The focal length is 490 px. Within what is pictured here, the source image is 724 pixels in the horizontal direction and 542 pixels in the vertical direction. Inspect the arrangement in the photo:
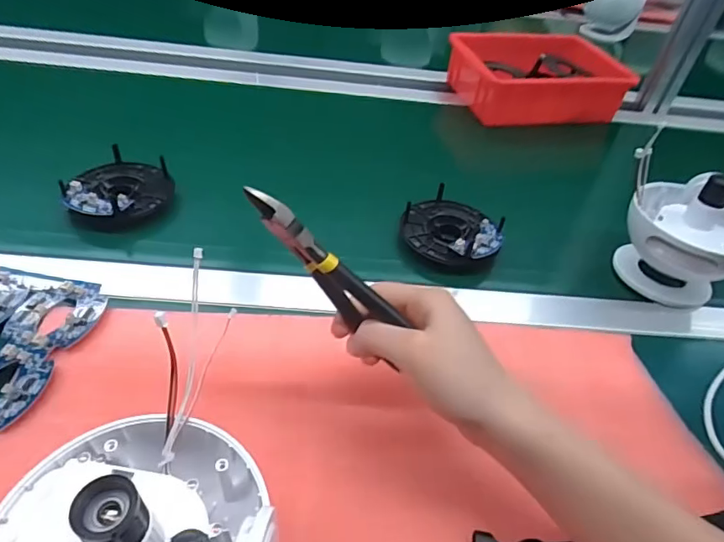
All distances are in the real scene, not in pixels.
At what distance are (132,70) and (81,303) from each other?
19.13 inches

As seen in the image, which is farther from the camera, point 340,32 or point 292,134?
point 340,32

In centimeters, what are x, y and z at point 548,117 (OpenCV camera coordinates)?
(28.2, -23.2, 74.5)

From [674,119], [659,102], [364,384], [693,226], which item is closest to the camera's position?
[364,384]

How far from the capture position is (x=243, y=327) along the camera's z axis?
38.5cm

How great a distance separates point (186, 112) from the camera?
2.468ft

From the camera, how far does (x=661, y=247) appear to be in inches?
17.93

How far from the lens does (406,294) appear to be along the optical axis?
301 mm

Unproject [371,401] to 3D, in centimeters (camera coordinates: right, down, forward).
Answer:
(0.7, 9.3, 35.2)

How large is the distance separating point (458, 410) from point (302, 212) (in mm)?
572

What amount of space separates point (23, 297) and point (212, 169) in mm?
428

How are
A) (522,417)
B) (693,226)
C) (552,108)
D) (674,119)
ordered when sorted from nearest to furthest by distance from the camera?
(522,417)
(693,226)
(552,108)
(674,119)

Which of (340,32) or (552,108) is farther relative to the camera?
(340,32)

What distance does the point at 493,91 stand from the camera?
695 millimetres

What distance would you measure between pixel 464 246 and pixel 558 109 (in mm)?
388

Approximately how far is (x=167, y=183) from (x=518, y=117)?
0.499 metres

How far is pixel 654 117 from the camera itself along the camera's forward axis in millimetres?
825

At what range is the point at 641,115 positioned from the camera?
837 millimetres

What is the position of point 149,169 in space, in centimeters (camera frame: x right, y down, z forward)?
(-22.9, -11.0, 53.3)

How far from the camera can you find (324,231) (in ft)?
2.587

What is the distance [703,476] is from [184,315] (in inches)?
15.11

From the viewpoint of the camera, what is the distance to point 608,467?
254 millimetres

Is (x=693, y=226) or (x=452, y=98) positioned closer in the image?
(x=693, y=226)
